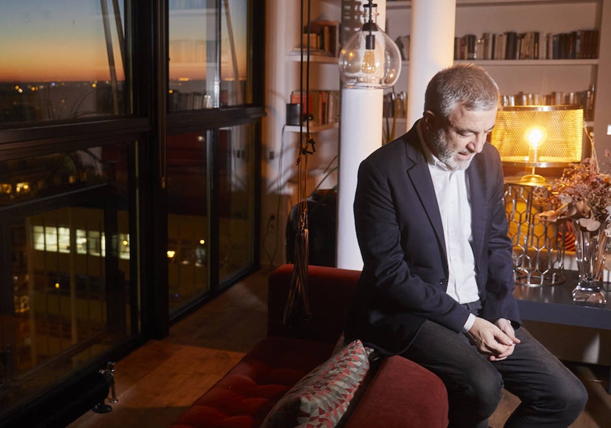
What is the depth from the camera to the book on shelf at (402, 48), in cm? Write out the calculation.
Opposite edges: (402, 35), (403, 60)
True span parallel to the image plane ≈ 23.1 cm
Span in the image = √((403 - 402)² + (60 - 35)²) = 25 px
Focal length ≈ 750 px
Depth = focal length × true span / span in the image = 750 × 23.1 / 25 = 693.0 cm
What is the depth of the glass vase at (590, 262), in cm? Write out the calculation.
Opposite edges: (576, 221), (575, 301)
True span parallel to the image plane ≈ 36.2 cm
Span in the image = √((576 - 575)² + (301 - 221)²) = 80 px
Depth = focal length × true span / span in the image = 750 × 36.2 / 80 = 339.4 cm
